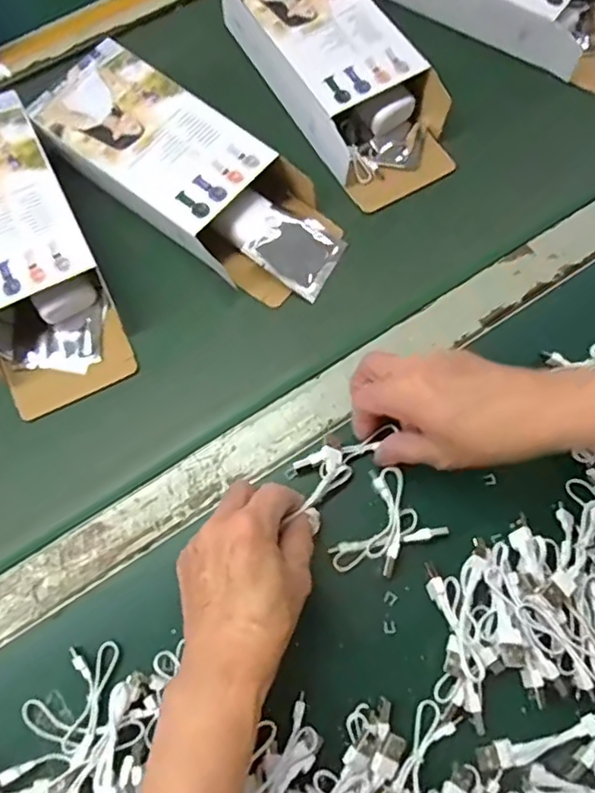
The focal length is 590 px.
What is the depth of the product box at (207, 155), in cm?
47.7
